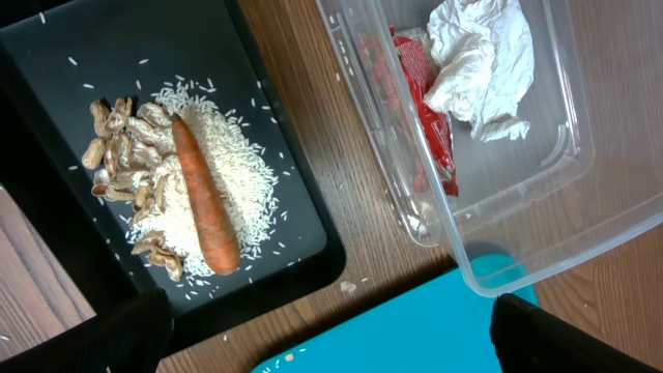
Centering the tool tip on the black tray at (62, 74) calls for a sideways translation of eight inches left.
Centering the tool tip on the carrot at (204, 207) calls for a sideways translation of four inches left.
The approach-axis offset between the TCP and the carrot at (204, 207) is six inches.
To be level with the black tray at (62, 74), the gripper must still advance seven inches.
